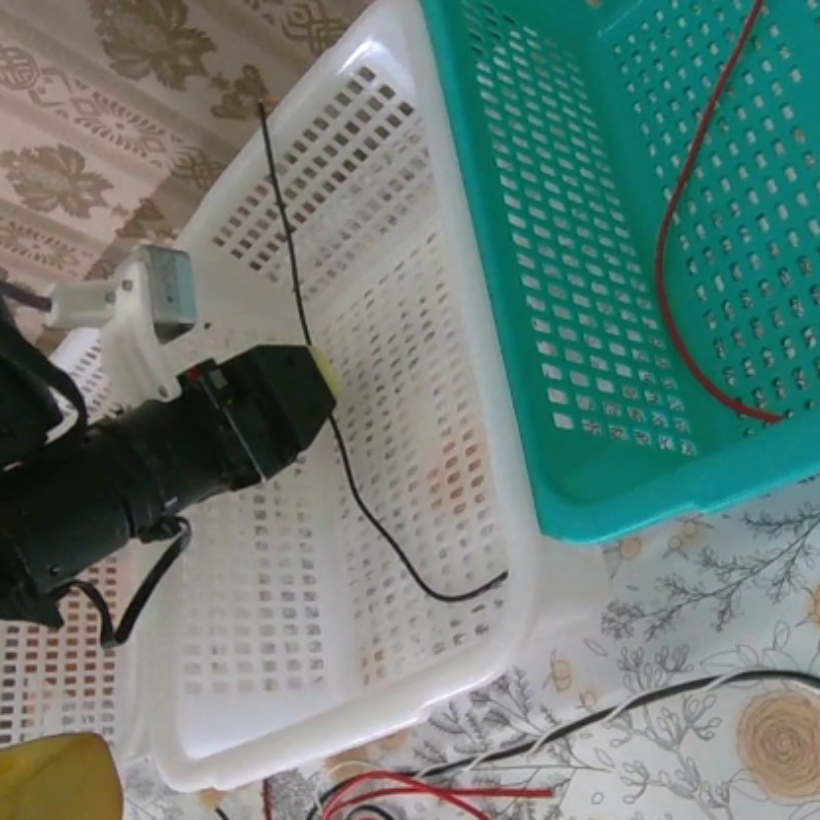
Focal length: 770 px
Does the left half of the photo contain more or less of the white basket at 286,645 than the right half?

more

Which side edge of the frame is the white basket at 286,645 farthest from: left or right?

right

